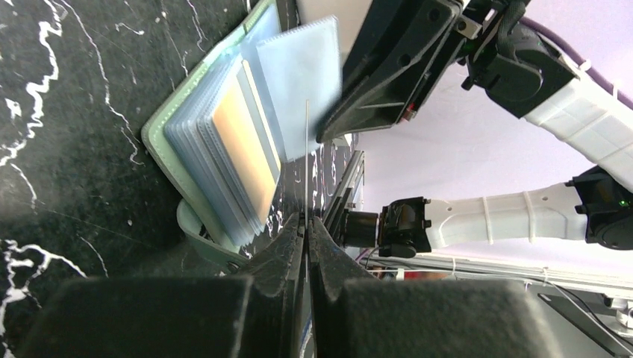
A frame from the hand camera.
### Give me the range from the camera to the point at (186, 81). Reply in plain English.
The camera sees the point at (186, 81) at a depth of 14.9 centimeters.

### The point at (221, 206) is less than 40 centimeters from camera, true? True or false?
true

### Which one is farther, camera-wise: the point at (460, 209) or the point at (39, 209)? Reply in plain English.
For the point at (460, 209) versus the point at (39, 209), the deeper object is the point at (460, 209).

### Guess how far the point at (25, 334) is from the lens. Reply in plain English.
From where the picture was taken, the point at (25, 334) is about 9.1 centimeters away.

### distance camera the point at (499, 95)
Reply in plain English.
The point at (499, 95) is at a depth of 29.9 centimeters.

